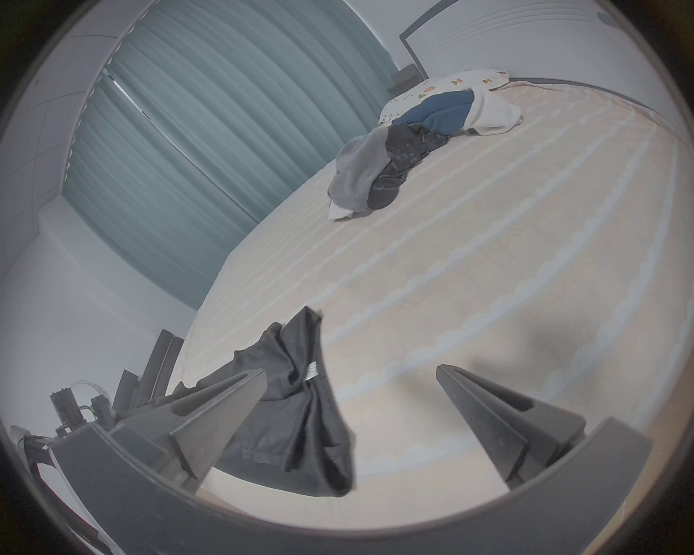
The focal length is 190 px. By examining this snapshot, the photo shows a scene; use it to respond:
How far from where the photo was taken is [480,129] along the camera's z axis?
27.3 cm

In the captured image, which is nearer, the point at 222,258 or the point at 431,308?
the point at 431,308

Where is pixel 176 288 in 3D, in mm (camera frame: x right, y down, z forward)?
(-2072, 128, 1797)

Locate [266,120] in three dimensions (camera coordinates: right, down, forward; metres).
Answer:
(-0.585, -1.145, 1.046)

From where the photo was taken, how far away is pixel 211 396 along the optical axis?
0.054 m

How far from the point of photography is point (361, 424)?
0.475 feet

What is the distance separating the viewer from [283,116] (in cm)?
105.1

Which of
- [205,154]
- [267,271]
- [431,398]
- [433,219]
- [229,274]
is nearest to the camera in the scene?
[431,398]

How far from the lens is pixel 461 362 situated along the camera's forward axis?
129 millimetres

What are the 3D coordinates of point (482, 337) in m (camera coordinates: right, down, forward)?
(0.111, 0.048, 0.129)

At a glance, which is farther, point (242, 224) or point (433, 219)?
point (242, 224)

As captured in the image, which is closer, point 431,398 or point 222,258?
point 431,398

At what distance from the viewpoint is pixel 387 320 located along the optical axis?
198 mm

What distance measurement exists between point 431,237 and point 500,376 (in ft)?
0.568

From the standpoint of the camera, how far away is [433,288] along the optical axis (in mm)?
185

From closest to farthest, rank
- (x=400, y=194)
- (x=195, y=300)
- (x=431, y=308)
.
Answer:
(x=431, y=308) < (x=400, y=194) < (x=195, y=300)

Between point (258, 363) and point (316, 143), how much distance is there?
1504 millimetres

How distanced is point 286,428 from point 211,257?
2028 mm

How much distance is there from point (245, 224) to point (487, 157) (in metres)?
1.750

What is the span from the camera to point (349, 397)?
0.553ft

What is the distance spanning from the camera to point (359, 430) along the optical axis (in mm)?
141

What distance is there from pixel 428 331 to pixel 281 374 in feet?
0.608

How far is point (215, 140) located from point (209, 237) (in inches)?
34.76
